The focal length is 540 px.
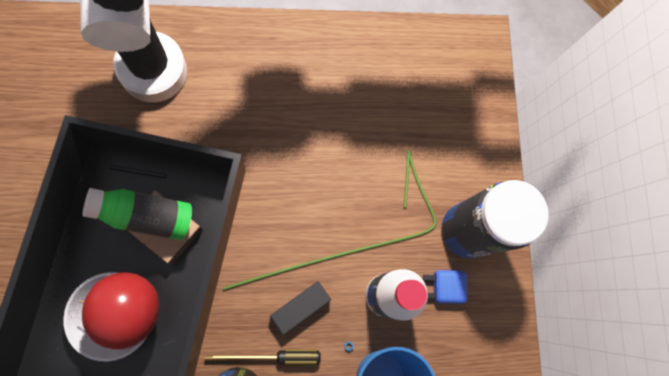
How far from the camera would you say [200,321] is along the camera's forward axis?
22.73 inches

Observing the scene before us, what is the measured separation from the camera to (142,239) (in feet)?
2.035

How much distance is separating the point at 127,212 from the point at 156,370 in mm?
195

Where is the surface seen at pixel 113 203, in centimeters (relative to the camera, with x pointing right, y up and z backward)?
(-22.9, -1.6, -55.5)

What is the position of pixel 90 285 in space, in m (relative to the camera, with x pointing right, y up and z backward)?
(-0.279, -0.112, -0.614)

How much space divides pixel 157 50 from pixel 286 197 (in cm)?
23.0

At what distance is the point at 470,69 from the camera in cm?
73.7

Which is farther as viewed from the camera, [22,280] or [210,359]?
[210,359]

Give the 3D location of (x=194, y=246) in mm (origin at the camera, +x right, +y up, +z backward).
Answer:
(-170, -71, -652)

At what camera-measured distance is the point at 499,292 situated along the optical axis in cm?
67.9

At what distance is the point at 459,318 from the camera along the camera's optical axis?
2.189ft

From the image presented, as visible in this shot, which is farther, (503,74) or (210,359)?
(503,74)

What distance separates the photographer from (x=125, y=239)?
646 millimetres

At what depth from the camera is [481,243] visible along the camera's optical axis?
57.8cm

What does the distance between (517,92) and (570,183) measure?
2.322 feet

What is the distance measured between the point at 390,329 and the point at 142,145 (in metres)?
0.370

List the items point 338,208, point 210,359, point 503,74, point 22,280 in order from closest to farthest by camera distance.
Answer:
point 22,280, point 210,359, point 338,208, point 503,74

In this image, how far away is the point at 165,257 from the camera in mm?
618

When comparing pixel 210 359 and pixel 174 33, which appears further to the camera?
pixel 174 33

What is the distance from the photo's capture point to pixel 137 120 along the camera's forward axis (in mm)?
680

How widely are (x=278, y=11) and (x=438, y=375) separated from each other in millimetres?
515

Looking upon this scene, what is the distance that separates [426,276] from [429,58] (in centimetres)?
29.6

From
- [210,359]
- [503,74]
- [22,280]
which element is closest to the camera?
[22,280]
